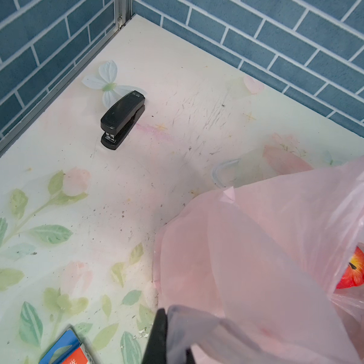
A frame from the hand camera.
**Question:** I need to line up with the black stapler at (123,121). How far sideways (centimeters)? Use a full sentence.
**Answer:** To line the gripper up with the black stapler at (123,121), it needs to move 6.2 centimetres left.

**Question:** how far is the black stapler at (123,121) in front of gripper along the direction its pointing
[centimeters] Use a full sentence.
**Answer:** The forward offset of the black stapler at (123,121) from the gripper's fingertips along the gripper's axis is 28.0 centimetres.

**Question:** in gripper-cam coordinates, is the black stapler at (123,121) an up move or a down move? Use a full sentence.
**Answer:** In the camera picture, the vertical way to aim at the black stapler at (123,121) is up.

